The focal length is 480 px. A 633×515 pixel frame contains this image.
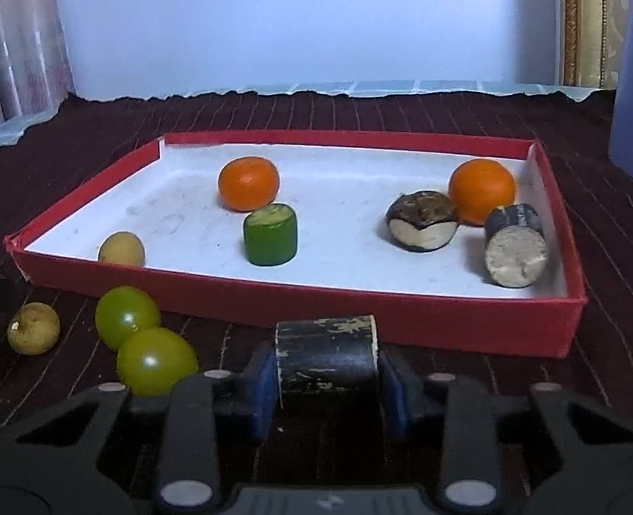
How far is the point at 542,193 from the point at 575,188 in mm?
66

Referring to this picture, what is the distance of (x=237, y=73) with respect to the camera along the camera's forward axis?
1.00 m

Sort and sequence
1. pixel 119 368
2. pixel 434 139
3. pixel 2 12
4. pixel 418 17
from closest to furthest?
pixel 119 368 < pixel 434 139 < pixel 418 17 < pixel 2 12

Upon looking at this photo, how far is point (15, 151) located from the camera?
0.58 meters

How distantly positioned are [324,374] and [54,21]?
137.5 centimetres

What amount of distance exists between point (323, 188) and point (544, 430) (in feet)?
0.97

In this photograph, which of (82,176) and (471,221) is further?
(82,176)

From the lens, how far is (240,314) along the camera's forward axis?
0.740 ft

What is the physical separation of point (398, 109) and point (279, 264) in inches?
12.50

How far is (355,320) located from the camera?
138 mm

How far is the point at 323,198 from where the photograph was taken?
0.34 meters

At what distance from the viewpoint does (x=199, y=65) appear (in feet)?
3.36

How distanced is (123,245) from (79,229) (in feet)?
0.27

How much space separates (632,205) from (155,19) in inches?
42.02

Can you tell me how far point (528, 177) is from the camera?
0.32 meters

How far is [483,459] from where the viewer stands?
0.06 metres

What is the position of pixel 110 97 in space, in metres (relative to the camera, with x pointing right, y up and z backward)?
(-0.552, 0.420, -1.156)

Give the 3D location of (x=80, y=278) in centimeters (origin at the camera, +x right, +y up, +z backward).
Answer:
(-13.4, -1.3, -25.3)

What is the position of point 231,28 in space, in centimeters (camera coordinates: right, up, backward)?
(-18.7, 49.2, -95.2)

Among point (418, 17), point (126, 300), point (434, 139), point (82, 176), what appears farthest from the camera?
point (418, 17)

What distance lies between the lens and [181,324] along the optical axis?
237mm

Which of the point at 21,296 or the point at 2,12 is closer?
the point at 21,296

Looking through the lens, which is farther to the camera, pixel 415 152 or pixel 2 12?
pixel 2 12
